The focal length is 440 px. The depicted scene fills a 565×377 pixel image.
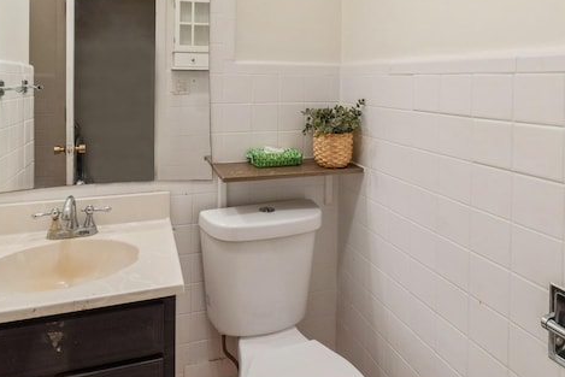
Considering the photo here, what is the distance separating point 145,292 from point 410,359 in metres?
0.85

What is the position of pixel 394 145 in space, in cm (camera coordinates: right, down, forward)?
(35, -14, 143)

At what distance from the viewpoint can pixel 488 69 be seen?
41.0 inches

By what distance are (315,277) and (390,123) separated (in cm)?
74

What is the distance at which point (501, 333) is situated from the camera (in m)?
1.07

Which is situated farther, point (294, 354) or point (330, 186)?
point (330, 186)

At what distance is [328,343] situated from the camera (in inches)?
75.6

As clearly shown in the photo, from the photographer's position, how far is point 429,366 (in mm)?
1334

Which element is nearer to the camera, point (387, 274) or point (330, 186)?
point (387, 274)

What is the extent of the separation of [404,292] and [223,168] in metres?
0.72

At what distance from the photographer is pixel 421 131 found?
1293 mm

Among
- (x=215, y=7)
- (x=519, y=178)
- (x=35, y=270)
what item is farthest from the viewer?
(x=215, y=7)

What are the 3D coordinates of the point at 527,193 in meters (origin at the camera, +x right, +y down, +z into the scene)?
(0.52, 0.01, 0.98)

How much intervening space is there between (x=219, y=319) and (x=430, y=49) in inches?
43.6

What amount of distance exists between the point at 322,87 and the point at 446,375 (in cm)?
106

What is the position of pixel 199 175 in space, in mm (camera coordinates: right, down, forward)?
(-304, -49, 1604)

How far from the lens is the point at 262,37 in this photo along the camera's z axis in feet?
5.33

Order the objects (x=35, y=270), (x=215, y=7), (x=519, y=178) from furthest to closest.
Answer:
(x=215, y=7) > (x=35, y=270) > (x=519, y=178)

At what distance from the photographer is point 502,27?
1.01m

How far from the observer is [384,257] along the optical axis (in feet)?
5.03

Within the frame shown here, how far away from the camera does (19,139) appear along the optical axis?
1387mm

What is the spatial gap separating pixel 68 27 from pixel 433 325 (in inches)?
56.3
